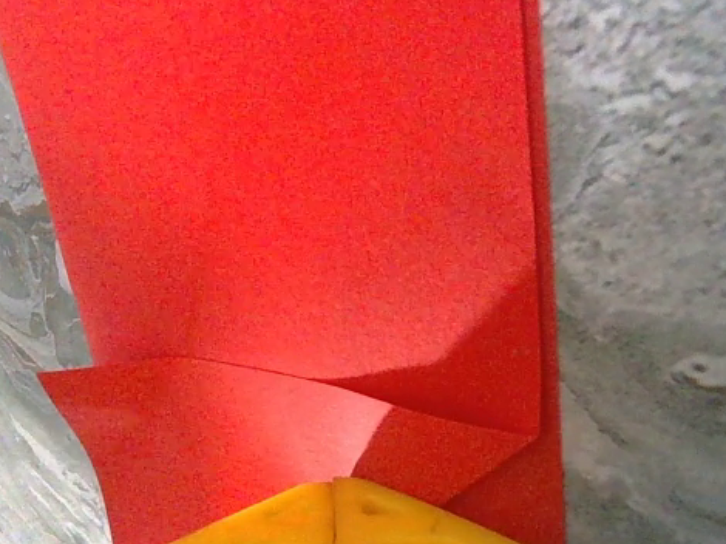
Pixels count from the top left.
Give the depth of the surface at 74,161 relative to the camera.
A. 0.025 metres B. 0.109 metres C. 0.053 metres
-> B
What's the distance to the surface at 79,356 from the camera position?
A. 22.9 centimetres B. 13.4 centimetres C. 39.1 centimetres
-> B
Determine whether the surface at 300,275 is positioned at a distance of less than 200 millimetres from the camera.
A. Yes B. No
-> A
